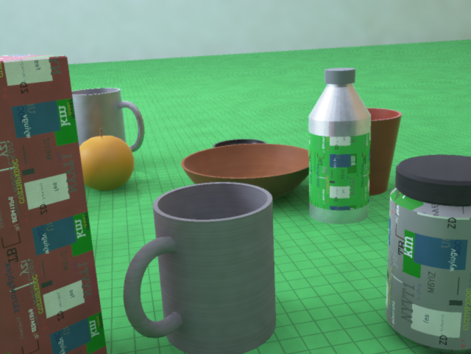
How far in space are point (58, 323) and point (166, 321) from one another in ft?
0.214

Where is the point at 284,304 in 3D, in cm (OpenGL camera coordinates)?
(3.6, -9.4, -38.9)

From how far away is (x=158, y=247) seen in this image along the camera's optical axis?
30.6 cm

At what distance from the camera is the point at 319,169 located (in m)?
0.528

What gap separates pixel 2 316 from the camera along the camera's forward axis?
270mm

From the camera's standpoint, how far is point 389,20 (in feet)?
12.067

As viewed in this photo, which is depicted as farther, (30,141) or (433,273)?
(433,273)

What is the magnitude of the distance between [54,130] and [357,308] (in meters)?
0.241

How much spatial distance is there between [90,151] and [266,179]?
23.4 cm

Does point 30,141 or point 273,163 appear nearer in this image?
point 30,141

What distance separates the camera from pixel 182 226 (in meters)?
0.310

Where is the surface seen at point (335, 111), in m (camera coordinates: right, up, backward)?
(0.097, 0.063, -0.507)

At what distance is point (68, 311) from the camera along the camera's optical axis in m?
0.296

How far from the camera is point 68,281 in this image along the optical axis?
0.293 metres

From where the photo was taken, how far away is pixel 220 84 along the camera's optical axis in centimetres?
180.4

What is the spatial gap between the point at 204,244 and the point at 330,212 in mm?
252

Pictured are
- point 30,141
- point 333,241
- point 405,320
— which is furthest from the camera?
point 333,241
